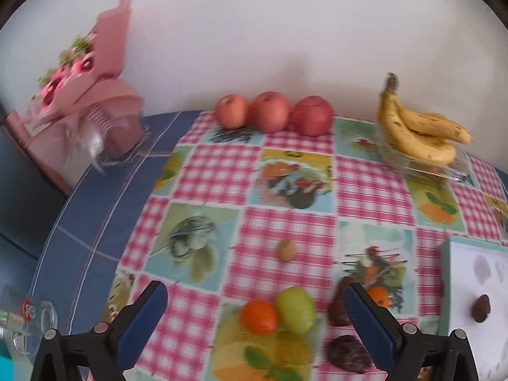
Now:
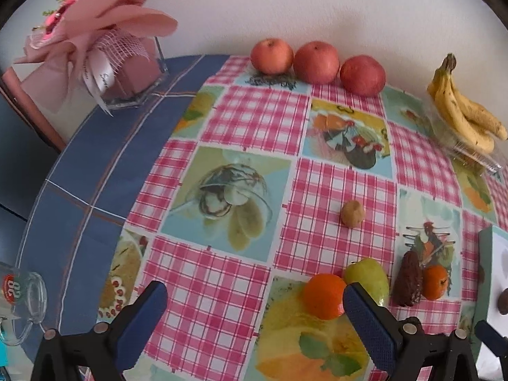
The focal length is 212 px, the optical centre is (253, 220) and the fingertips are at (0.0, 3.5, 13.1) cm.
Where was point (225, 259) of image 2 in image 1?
[188, 290]
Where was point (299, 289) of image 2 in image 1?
[242, 313]
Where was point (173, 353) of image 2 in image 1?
[152, 361]
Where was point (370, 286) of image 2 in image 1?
[292, 309]
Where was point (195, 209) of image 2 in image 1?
[167, 253]
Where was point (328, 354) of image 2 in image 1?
[270, 366]
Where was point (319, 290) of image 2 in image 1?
[252, 313]
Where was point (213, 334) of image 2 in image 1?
[180, 346]
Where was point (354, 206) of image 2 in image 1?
[285, 244]
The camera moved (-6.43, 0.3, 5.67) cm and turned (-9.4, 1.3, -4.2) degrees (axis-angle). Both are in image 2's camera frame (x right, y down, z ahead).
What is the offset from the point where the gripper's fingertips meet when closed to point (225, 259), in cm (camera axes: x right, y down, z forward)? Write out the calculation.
Same point in image 1: (188, 290)
Lens distortion: too large to triangulate
Estimated depth ≈ 19.3 cm
Right of the camera = (x − centre x) × depth / focal length = (225 − 253) × 19.3 / 212 = -2.5 cm
Down from the camera = (y − centre y) × depth / focal length = (259 − 220) × 19.3 / 212 = 3.6 cm
Offset = (right, down, depth) − fingertips = (-2.5, 3.6, 19.3) − (0.0, 3.5, 13.1) = (-2.5, 0.1, 6.2) cm
Is that point where the fingertips would close? no
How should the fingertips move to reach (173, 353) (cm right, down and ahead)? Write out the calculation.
Same point in image 1: (152, 361)
Lens distortion: too large to triangulate
Estimated depth ≈ 16.2 cm
Right of the camera ≈ -7.6 cm
Down from the camera ≈ 12.7 cm
Offset = (right, down, depth) − fingertips = (-7.6, 12.7, 16.2) − (0.0, 3.5, 13.1) = (-7.6, 9.2, 3.1) cm
Is that point where the fingertips would close? no
